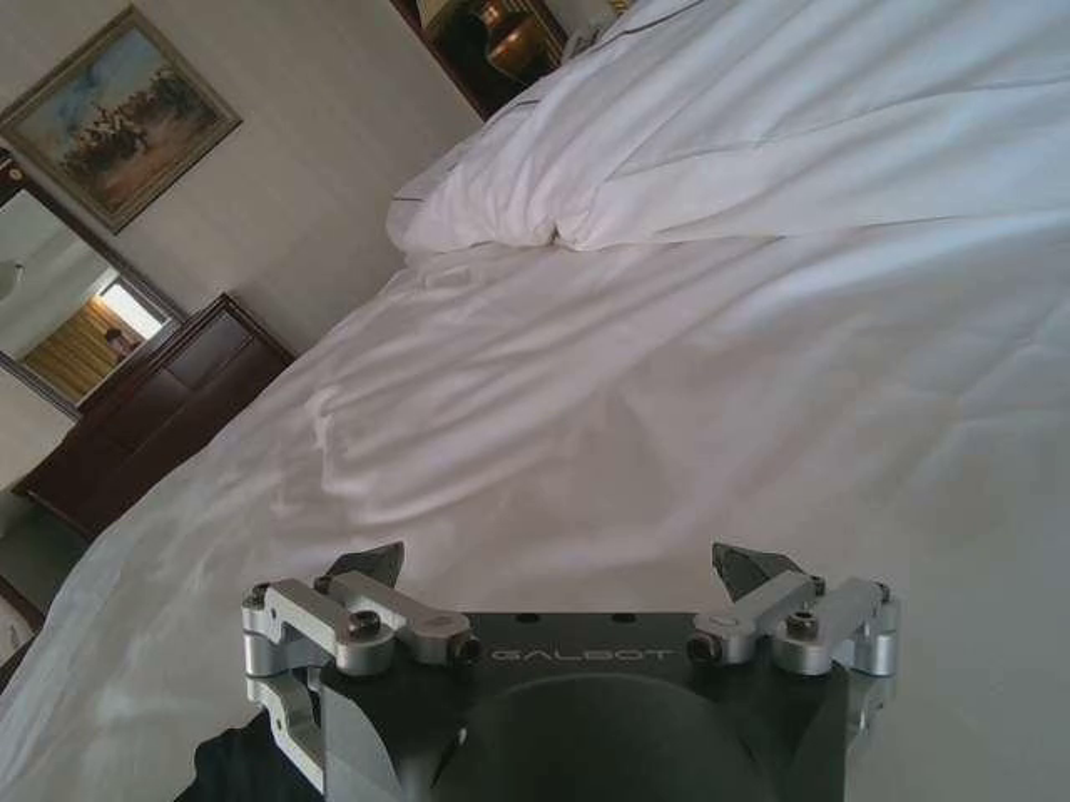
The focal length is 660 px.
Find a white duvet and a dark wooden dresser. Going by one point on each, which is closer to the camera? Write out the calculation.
White duvet: pixel (796, 351), depth ≈ 28.9 cm
Dark wooden dresser: pixel (157, 410), depth ≈ 279.4 cm
Comparison: 28.9 < 279.4
Answer: white duvet
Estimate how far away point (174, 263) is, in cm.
311.6
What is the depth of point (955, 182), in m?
0.267
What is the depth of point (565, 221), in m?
0.604
